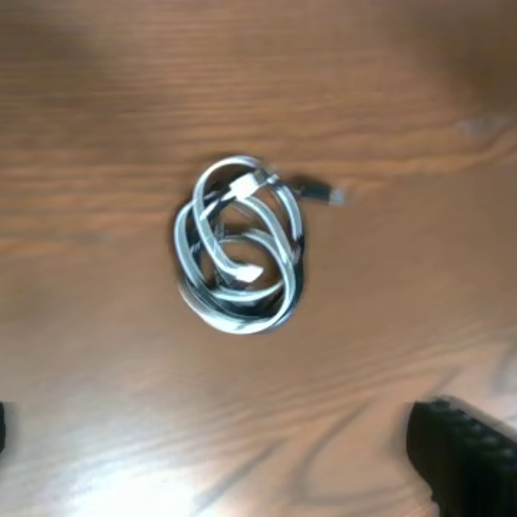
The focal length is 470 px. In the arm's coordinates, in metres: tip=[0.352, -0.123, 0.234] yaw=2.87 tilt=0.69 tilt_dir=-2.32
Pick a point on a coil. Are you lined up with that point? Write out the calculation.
Coil: pixel (240, 266)
Going straight down, the gripper lands at: (79, 353)
Gap right in the image ≈ 0.114 m
Gap up in the image ≈ 0.066 m
Image right, in the arm's axes = (cos(yaw), sin(yaw)) = (cos(2.87), sin(2.87)) = (-0.963, 0.268)
Image up, in the arm's axes = (-sin(yaw), cos(yaw)) = (-0.268, -0.963)
Move = gap right × image right + gap up × image up = 0.114 × (-0.963, 0.268) + 0.066 × (-0.268, -0.963) = (-0.127, -0.033) m
New position = tip + move = (0.352, -0.123) + (-0.127, -0.033) = (0.225, -0.156) m
Length of the move = √((-0.127)² + (-0.033)²) = 0.131 m
Lined up (within 0.02 m)? 0.131 ≥ 0.02, so no
